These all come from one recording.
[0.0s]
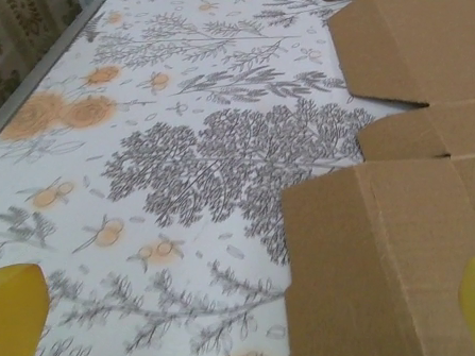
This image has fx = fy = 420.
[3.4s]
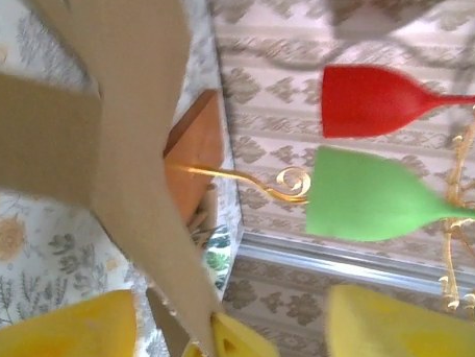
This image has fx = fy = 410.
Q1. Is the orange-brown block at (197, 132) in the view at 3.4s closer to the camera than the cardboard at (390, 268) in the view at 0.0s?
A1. No

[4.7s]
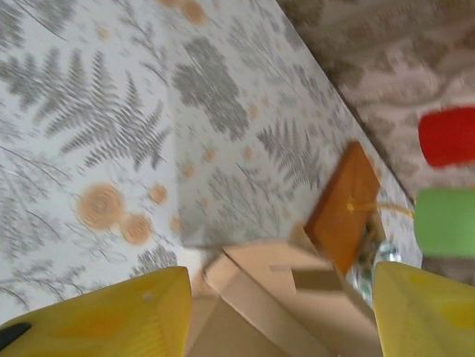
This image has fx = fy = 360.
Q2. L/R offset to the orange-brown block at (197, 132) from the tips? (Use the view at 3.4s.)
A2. Left: 1.5 inches

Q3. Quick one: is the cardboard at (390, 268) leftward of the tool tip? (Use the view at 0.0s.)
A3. No

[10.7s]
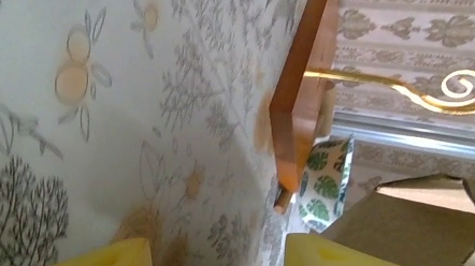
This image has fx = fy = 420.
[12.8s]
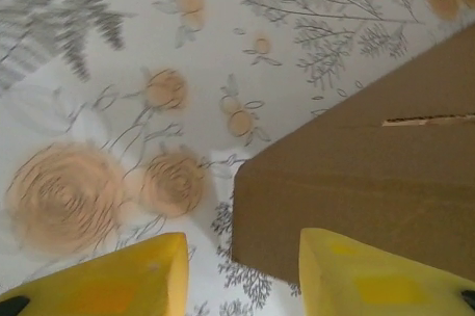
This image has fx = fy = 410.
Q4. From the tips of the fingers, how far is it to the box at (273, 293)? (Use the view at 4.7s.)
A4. 14.2 inches

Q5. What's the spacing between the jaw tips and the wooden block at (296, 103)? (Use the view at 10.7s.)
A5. 9.3 inches

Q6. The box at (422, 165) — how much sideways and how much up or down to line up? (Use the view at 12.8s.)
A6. Right: 2.0 inches; up: 0.2 inches

